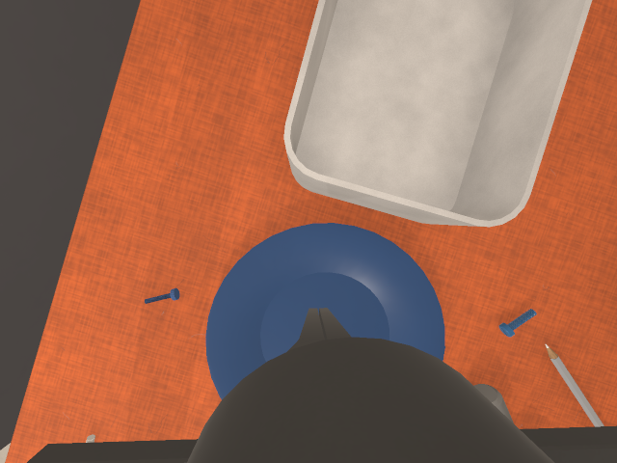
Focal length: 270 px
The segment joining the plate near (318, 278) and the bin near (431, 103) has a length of 171 millimetres.
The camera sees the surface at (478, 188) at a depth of 201 millimetres.
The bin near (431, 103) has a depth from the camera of 222 millimetres.
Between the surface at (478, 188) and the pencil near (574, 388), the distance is 198 millimetres.
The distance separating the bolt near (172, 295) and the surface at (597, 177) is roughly 371 millimetres.
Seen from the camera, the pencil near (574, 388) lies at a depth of 233 millimetres.
